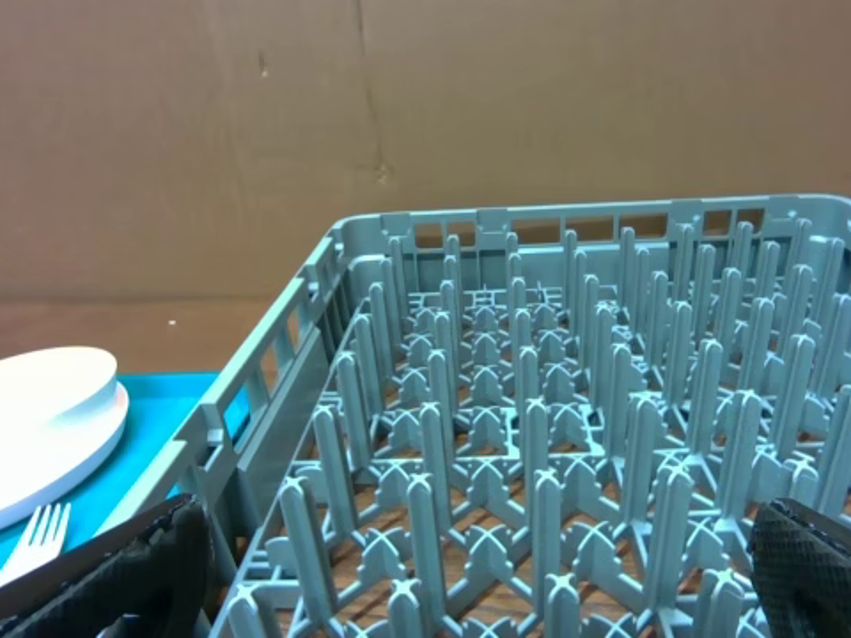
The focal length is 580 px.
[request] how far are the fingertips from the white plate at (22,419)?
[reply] 0.405 meters
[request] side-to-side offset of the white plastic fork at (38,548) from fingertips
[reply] 0.249 meters to the left
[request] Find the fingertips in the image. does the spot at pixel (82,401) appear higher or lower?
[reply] higher
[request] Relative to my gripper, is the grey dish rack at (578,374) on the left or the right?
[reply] right
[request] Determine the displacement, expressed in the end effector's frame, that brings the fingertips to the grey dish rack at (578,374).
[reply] 0.073 meters to the right, 0.152 meters down, 0.310 meters forward
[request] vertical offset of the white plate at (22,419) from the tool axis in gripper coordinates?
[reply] 0.143 meters down
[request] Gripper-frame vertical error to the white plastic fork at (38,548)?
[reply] 0.180 meters down
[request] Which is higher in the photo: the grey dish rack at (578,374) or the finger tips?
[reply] the grey dish rack at (578,374)
